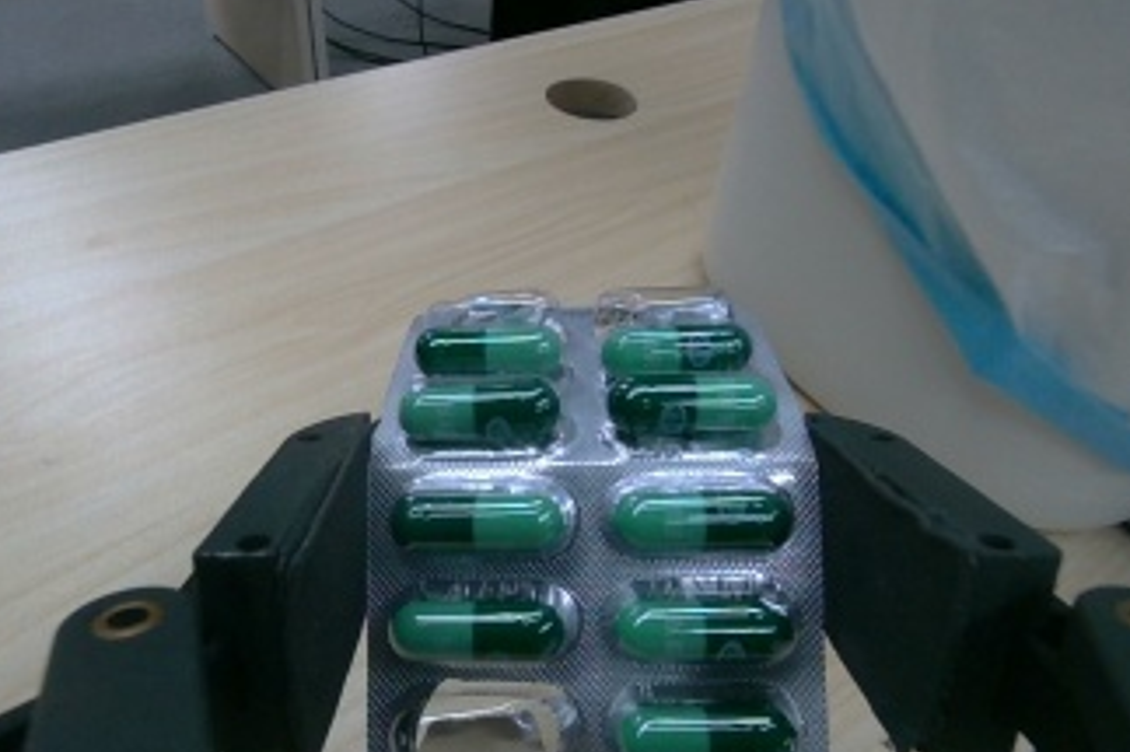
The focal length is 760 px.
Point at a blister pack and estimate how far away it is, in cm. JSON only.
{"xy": [592, 547], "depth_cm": 9.2}
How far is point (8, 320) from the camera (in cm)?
25.4
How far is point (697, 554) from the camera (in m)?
0.090
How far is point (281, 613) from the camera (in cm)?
6.9
